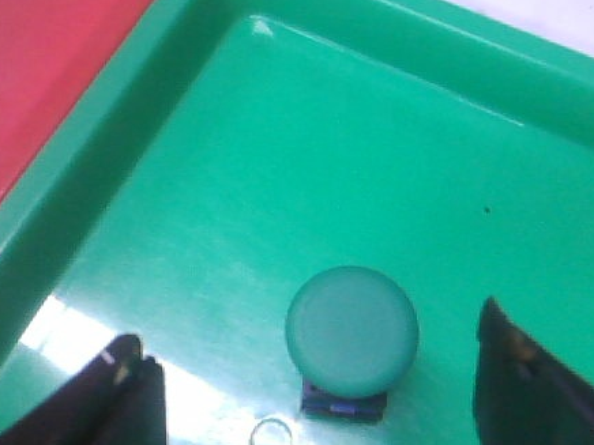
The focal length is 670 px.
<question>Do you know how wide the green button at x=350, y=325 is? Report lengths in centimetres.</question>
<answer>3.7</answer>
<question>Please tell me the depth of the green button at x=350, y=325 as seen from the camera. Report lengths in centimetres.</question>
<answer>18.9</answer>
